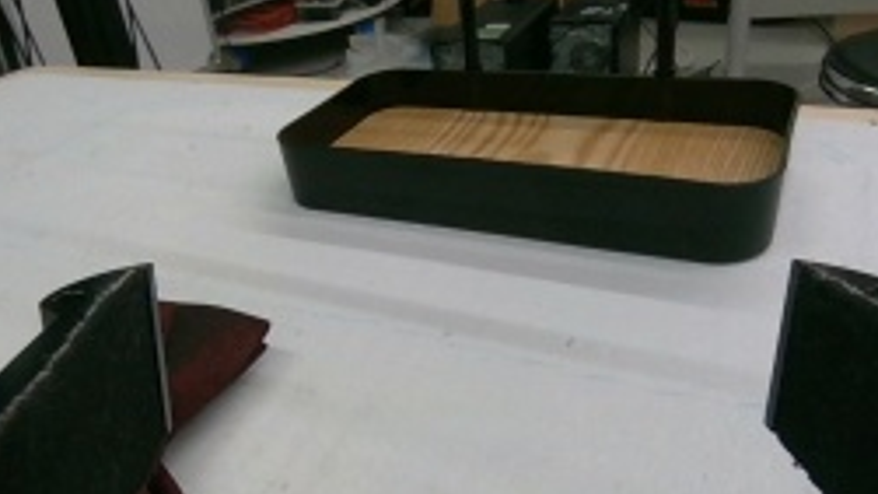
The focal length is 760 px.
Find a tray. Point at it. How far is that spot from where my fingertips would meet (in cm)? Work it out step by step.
Where the fingertips would meet: pixel (447, 320), depth ≈ 11.2 cm
Tray: pixel (701, 131), depth ≈ 31.8 cm
Ahead = object depth - fingertip depth = 31.8 - 11.2 = 20.6 cm
Right of the fingertips ≈ 12.3 cm
Down from the fingertips ≈ -6.7 cm
Total distance = √(ahead² + right² + down²) = √(20.6² + 12.3² + (-6.7)²) = 24.9 cm
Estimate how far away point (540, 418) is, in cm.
20.5
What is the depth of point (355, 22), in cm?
275.7
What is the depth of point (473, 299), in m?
0.256
